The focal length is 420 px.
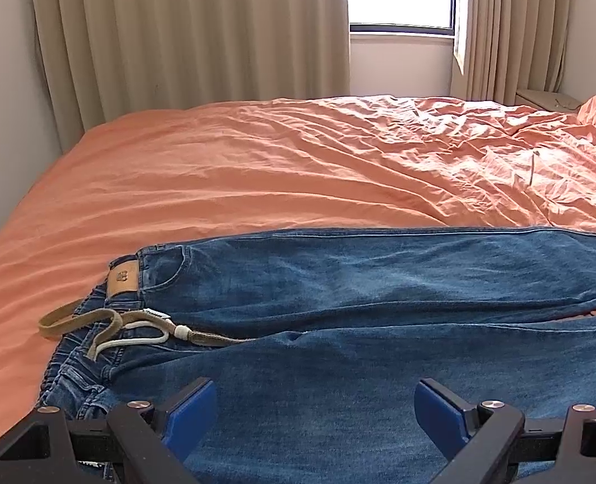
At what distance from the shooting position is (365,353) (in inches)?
16.58

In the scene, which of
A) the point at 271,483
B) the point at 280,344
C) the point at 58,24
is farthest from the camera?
the point at 58,24

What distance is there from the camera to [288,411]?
0.375 meters

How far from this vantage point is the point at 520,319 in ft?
1.608

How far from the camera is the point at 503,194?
29.75 inches

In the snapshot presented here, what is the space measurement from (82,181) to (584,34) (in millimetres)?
2385

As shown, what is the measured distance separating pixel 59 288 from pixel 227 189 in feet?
1.214

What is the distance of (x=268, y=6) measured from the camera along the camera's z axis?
1.628 metres

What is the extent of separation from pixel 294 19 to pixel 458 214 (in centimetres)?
137.3

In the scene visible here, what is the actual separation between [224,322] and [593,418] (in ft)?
1.368

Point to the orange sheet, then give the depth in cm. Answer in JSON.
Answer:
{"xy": [313, 175], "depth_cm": 80.2}

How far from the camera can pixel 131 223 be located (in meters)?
0.697

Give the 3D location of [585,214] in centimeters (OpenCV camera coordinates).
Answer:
(59.3, -7.2, 71.7)

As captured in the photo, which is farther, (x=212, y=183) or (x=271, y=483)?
(x=212, y=183)

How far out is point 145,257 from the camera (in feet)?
1.849

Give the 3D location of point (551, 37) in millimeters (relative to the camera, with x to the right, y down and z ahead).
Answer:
(1362, -1171, 1781)

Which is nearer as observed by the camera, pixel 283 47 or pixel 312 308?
pixel 312 308

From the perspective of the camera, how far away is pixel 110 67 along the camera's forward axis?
66.05 inches
